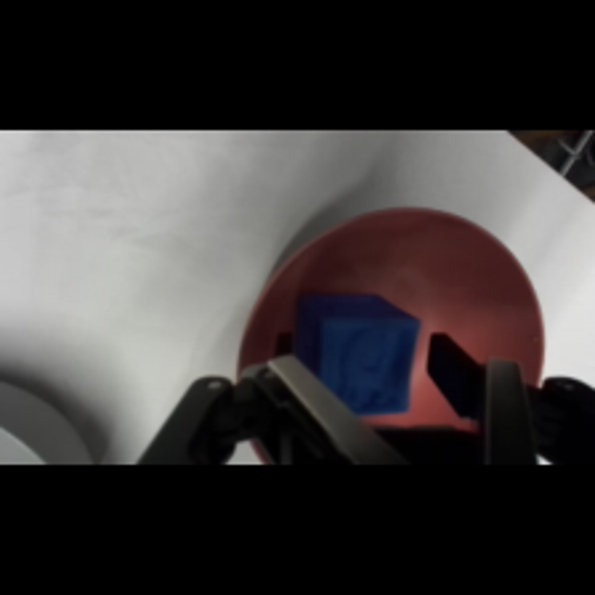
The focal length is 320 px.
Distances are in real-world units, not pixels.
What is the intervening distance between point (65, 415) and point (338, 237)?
0.674 ft

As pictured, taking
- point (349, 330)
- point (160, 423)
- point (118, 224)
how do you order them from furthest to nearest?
point (160, 423) → point (118, 224) → point (349, 330)

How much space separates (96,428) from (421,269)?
236 mm

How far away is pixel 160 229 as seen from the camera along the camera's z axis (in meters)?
0.198

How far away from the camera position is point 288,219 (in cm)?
20.8

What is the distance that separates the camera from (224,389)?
104 millimetres

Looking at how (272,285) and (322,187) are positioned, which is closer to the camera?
(272,285)

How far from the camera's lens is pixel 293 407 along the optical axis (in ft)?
0.311

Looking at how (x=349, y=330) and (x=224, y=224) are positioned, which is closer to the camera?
(x=349, y=330)

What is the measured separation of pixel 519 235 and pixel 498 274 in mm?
78

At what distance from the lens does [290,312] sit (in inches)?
7.85

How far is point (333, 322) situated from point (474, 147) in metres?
0.171

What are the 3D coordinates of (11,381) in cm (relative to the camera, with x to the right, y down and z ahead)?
(-17.7, 4.9, 19.8)

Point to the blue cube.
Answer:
(357,349)

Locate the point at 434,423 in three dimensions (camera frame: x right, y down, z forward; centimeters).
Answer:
(9.4, 8.5, 22.2)

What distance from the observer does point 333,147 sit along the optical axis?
20.6 cm

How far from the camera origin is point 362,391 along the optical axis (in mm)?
154

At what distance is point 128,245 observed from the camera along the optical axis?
0.196 meters
